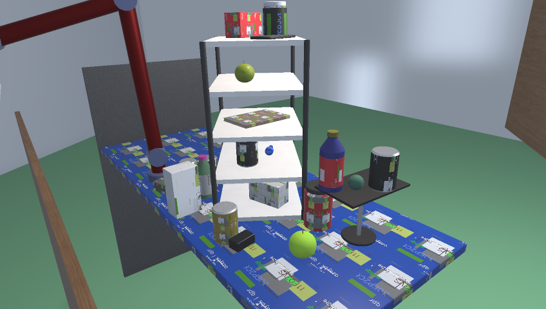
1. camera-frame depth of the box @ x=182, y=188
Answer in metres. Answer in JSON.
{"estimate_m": 1.154}
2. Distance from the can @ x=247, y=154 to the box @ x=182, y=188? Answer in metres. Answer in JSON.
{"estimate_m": 0.242}
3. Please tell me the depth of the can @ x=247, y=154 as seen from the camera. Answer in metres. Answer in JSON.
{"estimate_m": 1.168}
